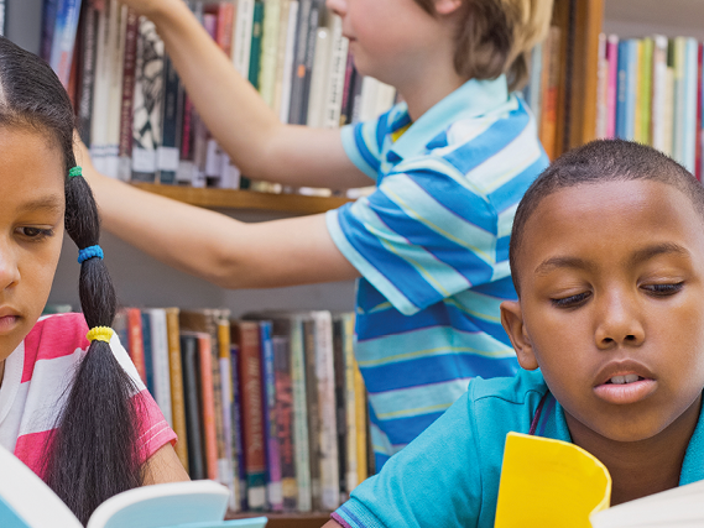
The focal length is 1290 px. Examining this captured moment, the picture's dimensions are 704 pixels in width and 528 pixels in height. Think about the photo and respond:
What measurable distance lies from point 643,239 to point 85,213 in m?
0.47

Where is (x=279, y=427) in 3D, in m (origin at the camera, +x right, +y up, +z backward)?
(-0.12, -0.26, -2.02)

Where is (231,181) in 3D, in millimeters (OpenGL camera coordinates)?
(-190, 131, -2050)

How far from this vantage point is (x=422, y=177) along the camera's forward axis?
63.4 inches

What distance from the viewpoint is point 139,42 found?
197 cm

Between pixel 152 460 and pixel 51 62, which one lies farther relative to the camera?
pixel 51 62

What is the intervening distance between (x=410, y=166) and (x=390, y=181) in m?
0.03

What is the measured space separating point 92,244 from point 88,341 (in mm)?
87

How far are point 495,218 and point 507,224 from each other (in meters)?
0.02

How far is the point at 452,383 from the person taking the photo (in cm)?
166

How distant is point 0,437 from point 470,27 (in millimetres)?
968

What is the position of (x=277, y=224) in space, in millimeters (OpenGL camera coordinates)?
(-100, 53, -1730)

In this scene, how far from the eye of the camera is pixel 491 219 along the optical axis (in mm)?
1609

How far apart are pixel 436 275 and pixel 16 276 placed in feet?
2.50

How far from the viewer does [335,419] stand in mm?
2053

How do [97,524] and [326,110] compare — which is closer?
[97,524]

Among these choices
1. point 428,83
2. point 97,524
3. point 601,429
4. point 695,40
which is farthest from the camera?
point 695,40

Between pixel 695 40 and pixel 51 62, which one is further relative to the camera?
pixel 695 40

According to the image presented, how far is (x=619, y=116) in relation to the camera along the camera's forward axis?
2262 millimetres

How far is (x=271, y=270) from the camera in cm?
171

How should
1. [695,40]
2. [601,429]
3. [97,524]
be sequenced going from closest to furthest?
[97,524], [601,429], [695,40]

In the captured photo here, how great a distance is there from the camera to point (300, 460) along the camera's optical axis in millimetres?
2032

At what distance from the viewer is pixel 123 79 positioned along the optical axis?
196 cm
